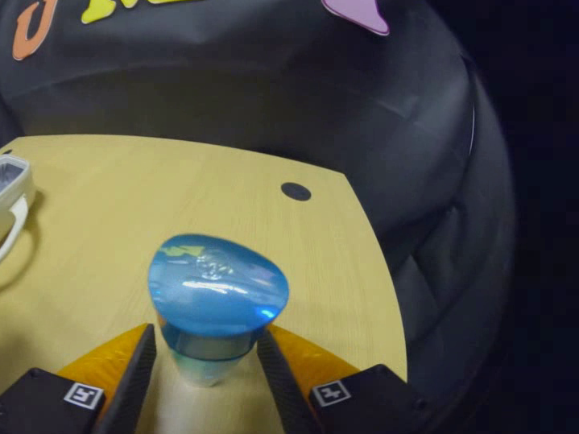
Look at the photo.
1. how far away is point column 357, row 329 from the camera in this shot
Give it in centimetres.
27.5 centimetres
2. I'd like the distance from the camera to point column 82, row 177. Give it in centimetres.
34.5 centimetres
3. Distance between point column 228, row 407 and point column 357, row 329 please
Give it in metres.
0.171 metres
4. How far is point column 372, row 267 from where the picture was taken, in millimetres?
377 millimetres
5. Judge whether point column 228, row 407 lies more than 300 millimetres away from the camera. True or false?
False
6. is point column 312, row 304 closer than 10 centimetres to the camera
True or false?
False
